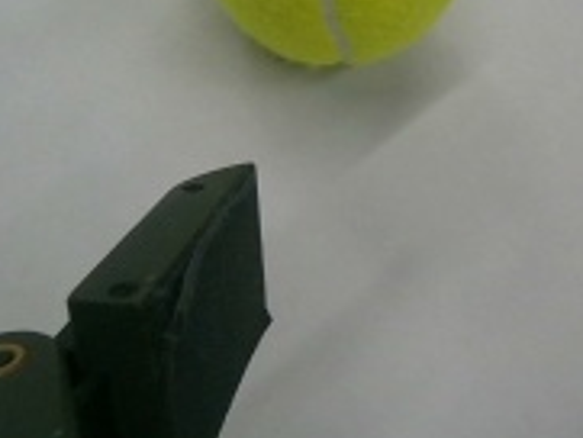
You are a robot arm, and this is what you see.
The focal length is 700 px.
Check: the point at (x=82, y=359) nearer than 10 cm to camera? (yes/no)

yes

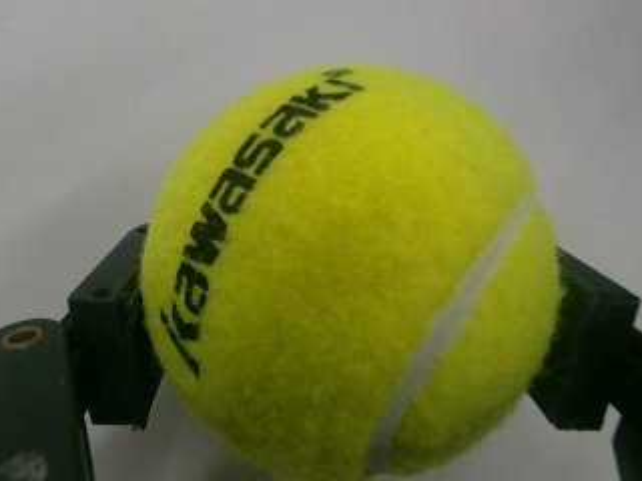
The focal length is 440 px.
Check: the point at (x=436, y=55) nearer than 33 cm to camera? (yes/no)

yes

